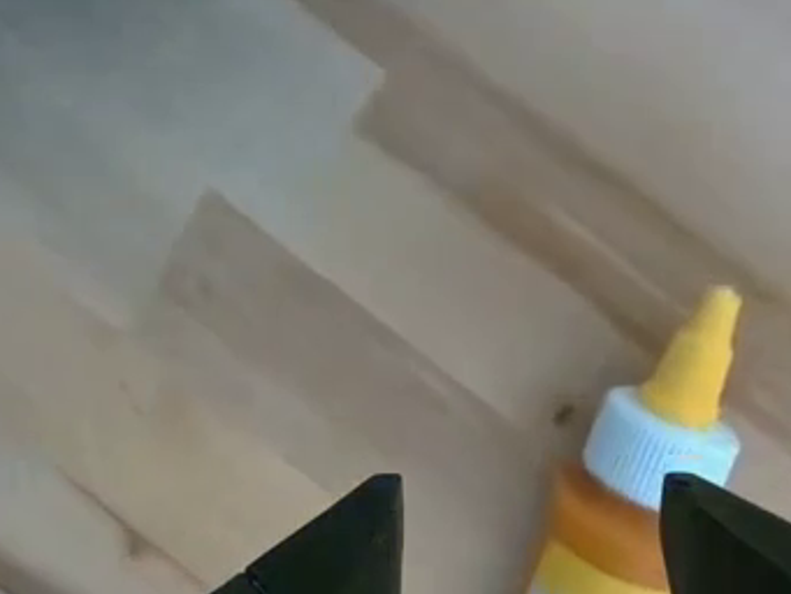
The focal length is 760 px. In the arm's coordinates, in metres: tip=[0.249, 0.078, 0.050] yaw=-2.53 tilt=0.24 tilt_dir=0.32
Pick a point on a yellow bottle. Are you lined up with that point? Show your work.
Yellow bottle: pixel (601, 581)
Where the gripper would land: (590, 392)
Gap right in the picture ≈ 0.006 m
Gap up in the picture ≈ -0.026 m
Picture right, in the arm's axes = (cos(yaw), sin(yaw)) = (cos(-2.53), sin(-2.53)) = (-0.819, -0.574)
Picture up, in the arm's axes = (-sin(yaw), cos(yaw)) = (0.574, -0.819)
Move = gap right × picture right + gap up × picture up = 0.006 × (-0.819, -0.574) + (-0.026) × (0.574, -0.819) = (-0.020, 0.018) m
Goal = tip + move = (0.249, 0.078) + (-0.020, 0.018) = (0.229, 0.096) m
Distance to move = √((-0.020)² + 0.018²) = 0.027 m
Lined up (within 0.02 m)? 0.027 ≥ 0.02, so no
